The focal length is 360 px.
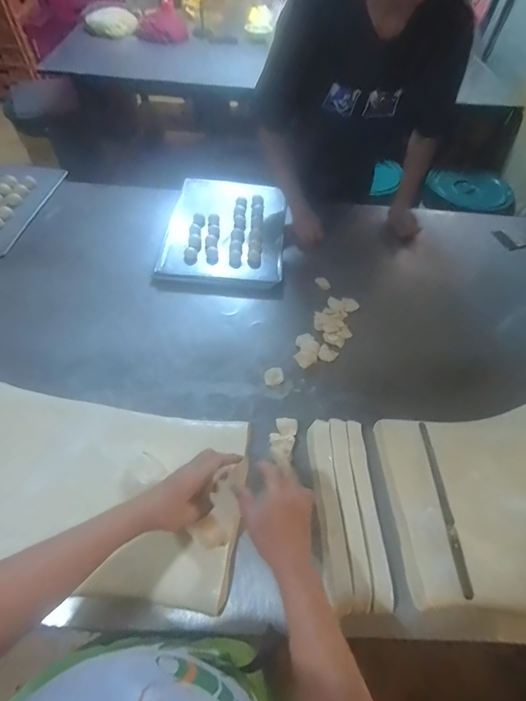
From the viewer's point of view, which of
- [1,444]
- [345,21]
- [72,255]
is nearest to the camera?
[1,444]

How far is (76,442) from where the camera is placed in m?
0.67

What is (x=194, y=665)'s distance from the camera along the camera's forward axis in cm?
35.1

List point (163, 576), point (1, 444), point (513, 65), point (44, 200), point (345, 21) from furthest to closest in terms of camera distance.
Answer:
point (513, 65) > point (44, 200) > point (345, 21) > point (1, 444) > point (163, 576)

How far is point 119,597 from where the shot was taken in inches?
22.22

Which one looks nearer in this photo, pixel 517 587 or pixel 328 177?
pixel 517 587

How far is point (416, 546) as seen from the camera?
0.61 m

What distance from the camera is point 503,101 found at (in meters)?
1.93

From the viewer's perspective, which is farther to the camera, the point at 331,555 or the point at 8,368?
the point at 8,368

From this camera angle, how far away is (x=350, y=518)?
638 mm

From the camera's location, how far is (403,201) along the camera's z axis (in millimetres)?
1171

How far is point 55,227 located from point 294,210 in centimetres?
73.5

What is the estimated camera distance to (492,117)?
1.91 meters

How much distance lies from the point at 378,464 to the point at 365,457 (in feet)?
0.10

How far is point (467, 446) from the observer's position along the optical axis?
76.8cm

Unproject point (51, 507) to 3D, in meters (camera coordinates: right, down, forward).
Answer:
(-0.365, 0.271, 0.621)

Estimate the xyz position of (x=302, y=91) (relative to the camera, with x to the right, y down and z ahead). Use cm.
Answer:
(10.3, -68.3, 94.9)

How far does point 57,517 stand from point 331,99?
3.766 ft

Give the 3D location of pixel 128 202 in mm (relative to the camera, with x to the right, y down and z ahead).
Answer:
(-417, -458, 1112)

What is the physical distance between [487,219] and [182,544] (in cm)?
134.0

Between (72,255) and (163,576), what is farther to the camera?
(72,255)

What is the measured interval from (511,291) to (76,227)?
130.3 centimetres

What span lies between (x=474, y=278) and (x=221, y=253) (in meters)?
0.78
